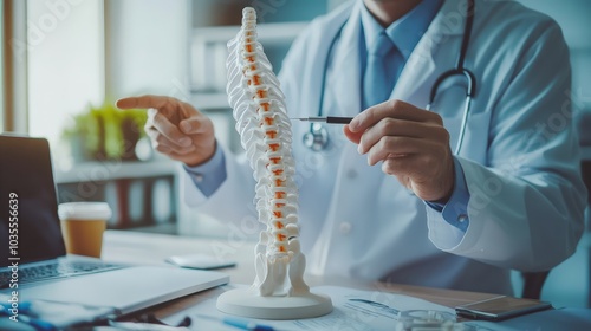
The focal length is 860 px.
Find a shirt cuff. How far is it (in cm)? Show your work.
Position in the image: (455, 201)
Edge pixels: (454, 226), (459, 161)
Size in pixels = sqrt((459 - 454)^2 + (226 - 161)^2) = 65 px
Actual size: about 9.4 cm
Depth = focal length * actual size / size in pixels = 860 * 9.4 / 65 = 124.4 cm
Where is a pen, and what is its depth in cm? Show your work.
Position in the image: (326, 119)
Edge pixels: (290, 118), (352, 118)
Size in pixels = 352 - 290 = 62 px
Actual size: about 8.6 cm
Depth = focal length * actual size / size in pixels = 860 * 8.6 / 62 = 119.3 cm
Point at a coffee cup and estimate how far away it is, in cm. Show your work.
Position in the image: (84, 226)
Edge pixels: (84, 202), (84, 254)
Size in pixels = 254 - 202 = 52 px
Actual size: about 9.5 cm
Depth = focal length * actual size / size in pixels = 860 * 9.5 / 52 = 157.1 cm
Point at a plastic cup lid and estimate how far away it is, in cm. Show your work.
Position in the image: (84, 211)
Edge pixels: (58, 211), (111, 212)
Size in pixels = sqrt((111 - 58)^2 + (212 - 211)^2) = 53 px
Actual size: about 9.8 cm
Depth = focal length * actual size / size in pixels = 860 * 9.8 / 53 = 159.0 cm
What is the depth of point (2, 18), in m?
2.11
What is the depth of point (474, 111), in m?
1.52
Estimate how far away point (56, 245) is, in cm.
144.4
